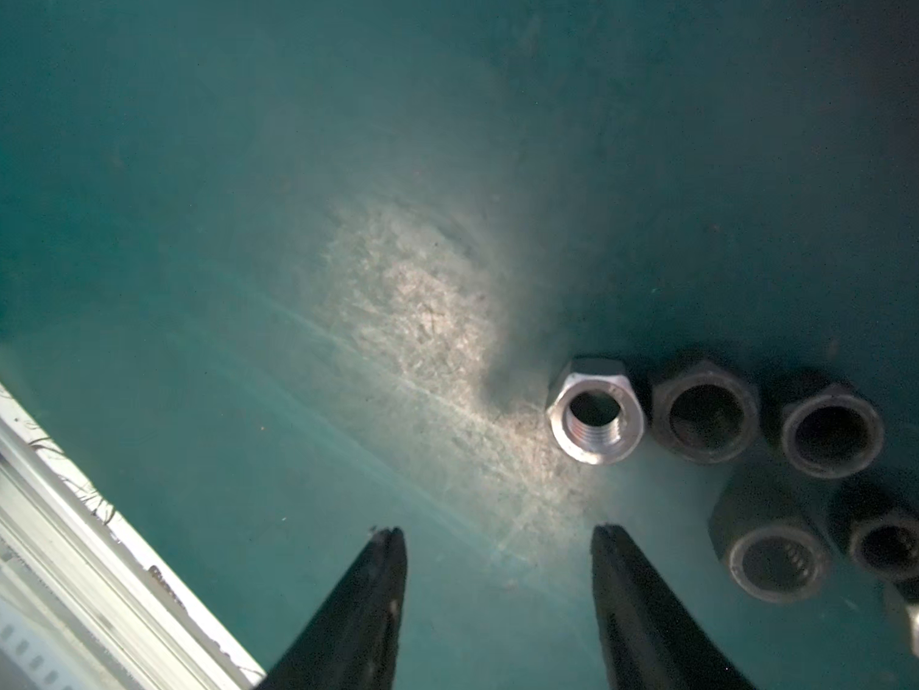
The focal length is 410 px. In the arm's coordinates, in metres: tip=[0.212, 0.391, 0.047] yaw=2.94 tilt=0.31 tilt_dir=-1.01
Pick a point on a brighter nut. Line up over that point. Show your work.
Brighter nut: pixel (593, 407)
Going straight down, the gripper lands at: (513, 482)
Offset right in the image ≈ 0.022 m
Offset up in the image ≈ 0.027 m
Image right, in the arm's axes = (cos(yaw), sin(yaw)) = (cos(2.94), sin(2.94)) = (-0.980, 0.200)
Image up, in the arm's axes = (-sin(yaw), cos(yaw)) = (-0.200, -0.980)
Move = offset right * image right + offset up * image up = 0.022 * (-0.980, 0.200) + 0.027 * (-0.200, -0.980) = (-0.027, -0.022) m
New position = tip + move = (0.212, 0.391) + (-0.027, -0.022) = (0.185, 0.369) m
Length of the move = sqrt((-0.027)^2 + (-0.022)^2) = 0.035 m
Lined up before moving (within 0.02 m)? 0.035 >= 0.02, so no
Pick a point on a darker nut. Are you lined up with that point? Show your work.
Darker nut: pixel (703, 401)
Going straight down, the gripper lands at: (513, 482)
Offset right in the image ≈ 0.049 m
Offset up in the image ≈ 0.033 m
Image right, in the arm's axes = (cos(yaw), sin(yaw)) = (cos(2.94), sin(2.94)) = (-0.980, 0.200)
Image up, in the arm's axes = (-sin(yaw), cos(yaw)) = (-0.200, -0.980)
Move = offset right * image right + offset up * image up = 0.049 * (-0.980, 0.200) + 0.033 * (-0.200, -0.980) = (-0.055, -0.023) m
New position = tip + move = (0.212, 0.391) + (-0.055, -0.023) = (0.157, 0.368) m
Length of the move = sqrt((-0.055)^2 + (-0.023)^2) = 0.060 m
Lined up (within 0.02 m)? 0.060 >= 0.02, so no
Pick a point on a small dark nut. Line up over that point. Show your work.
Small dark nut: pixel (771, 551)
Going straight down, the gripper lands at: (513, 482)
Offset right in the image ≈ 0.071 m
Offset up in the image ≈ -0.006 m
Image right, in the arm's axes = (cos(yaw), sin(yaw)) = (cos(2.94), sin(2.94)) = (-0.980, 0.200)
Image up, in the arm's axes = (-sin(yaw), cos(yaw)) = (-0.200, -0.980)
Move = offset right * image right + offset up * image up = 0.071 * (-0.980, 0.200) + (-0.006) * (-0.200, -0.980) = (-0.068, 0.020) m
New position = tip + move = (0.212, 0.391) + (-0.068, 0.020) = (0.144, 0.411) m
Length of the move = sqrt((-0.068)^2 + 0.020^2) = 0.071 m
Lined up before moving (within 0.02 m)? 0.071 >= 0.02, so no
